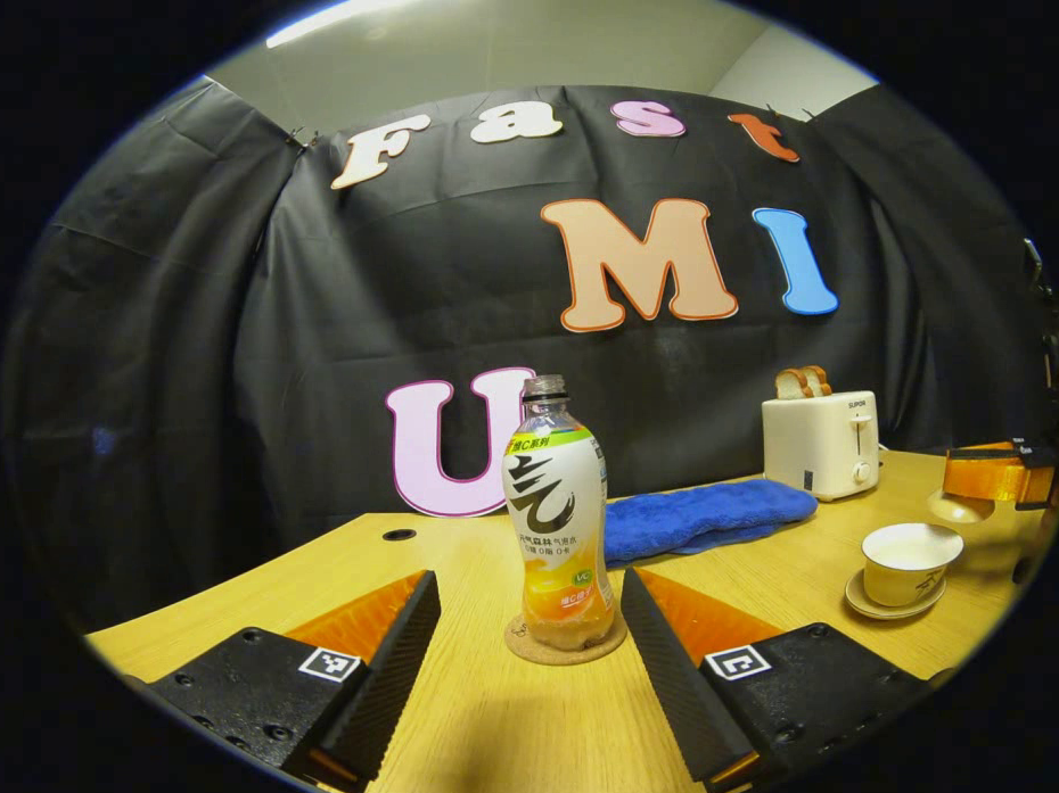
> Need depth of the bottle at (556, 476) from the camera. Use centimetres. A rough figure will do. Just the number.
19
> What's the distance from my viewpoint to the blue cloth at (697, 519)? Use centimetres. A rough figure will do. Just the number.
37
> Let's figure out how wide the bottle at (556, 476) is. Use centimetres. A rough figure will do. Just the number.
5
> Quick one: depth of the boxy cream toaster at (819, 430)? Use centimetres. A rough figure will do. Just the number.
41
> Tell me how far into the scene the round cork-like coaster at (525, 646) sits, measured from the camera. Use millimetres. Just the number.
220
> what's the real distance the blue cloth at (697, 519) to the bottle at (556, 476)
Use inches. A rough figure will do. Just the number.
11
